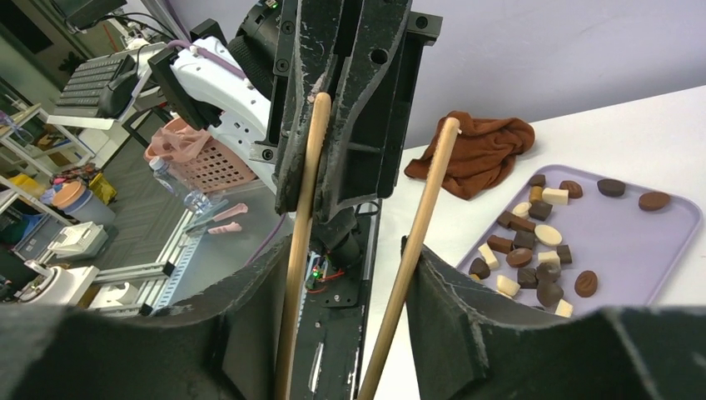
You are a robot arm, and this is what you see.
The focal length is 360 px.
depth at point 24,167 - 365.4 cm
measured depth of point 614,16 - 58.3 cm
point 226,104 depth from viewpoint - 39.0 cm
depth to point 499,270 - 52.8 cm
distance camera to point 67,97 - 83.0 cm
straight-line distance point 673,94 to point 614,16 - 17.8 cm
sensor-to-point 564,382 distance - 4.3 cm
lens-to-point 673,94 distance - 61.9 cm
